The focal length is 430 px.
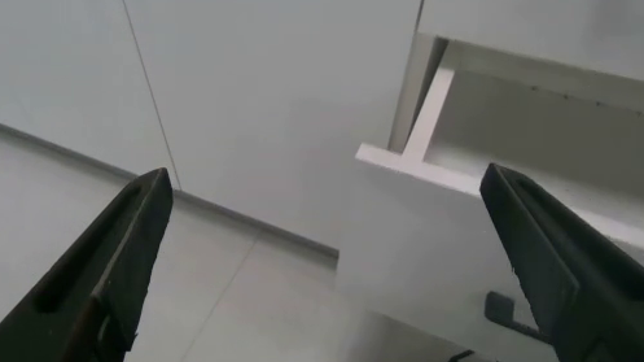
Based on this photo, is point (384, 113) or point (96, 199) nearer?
point (384, 113)

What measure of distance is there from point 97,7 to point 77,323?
1.925 ft

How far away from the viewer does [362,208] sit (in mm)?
353

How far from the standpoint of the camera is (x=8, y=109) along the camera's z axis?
0.81 metres

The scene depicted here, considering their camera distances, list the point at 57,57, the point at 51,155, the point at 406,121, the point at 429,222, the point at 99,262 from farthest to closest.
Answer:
the point at 51,155 > the point at 57,57 > the point at 406,121 > the point at 429,222 > the point at 99,262

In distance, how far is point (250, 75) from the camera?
51.7 centimetres

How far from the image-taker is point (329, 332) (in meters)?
0.69

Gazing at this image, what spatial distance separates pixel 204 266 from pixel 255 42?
441mm

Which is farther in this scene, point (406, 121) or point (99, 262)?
point (406, 121)

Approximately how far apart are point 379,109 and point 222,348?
1.500ft

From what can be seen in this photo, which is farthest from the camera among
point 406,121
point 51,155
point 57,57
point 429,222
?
point 51,155

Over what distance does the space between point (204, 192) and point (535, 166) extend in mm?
505

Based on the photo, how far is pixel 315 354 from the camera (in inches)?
26.36

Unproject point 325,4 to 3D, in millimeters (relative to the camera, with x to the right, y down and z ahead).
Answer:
(3, -174, 423)

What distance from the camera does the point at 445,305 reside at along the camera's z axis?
39.3 centimetres

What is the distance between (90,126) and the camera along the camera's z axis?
727 mm

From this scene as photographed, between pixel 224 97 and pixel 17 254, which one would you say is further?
pixel 17 254

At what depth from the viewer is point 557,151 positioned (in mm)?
559

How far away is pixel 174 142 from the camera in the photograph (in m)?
0.66

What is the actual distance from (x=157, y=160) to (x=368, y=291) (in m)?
0.47

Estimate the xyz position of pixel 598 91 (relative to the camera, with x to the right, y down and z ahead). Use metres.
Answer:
(0.391, -0.127, 0.623)

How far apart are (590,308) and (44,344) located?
10.0cm

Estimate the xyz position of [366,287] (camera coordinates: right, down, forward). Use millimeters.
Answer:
(44, 107, 424)
